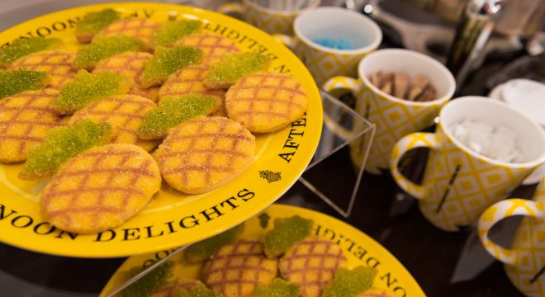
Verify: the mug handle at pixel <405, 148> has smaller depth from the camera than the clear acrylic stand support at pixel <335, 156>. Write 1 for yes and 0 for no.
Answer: 1
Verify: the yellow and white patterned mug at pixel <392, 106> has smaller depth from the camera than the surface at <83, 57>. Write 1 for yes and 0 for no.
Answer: 0
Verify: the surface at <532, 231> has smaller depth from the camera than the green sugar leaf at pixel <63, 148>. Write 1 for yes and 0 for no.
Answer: 0
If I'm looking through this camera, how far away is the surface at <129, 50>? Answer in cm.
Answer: around 42.6 cm
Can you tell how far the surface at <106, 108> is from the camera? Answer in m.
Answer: around 0.383 m
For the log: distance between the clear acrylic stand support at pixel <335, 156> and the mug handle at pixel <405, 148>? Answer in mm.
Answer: around 97 mm
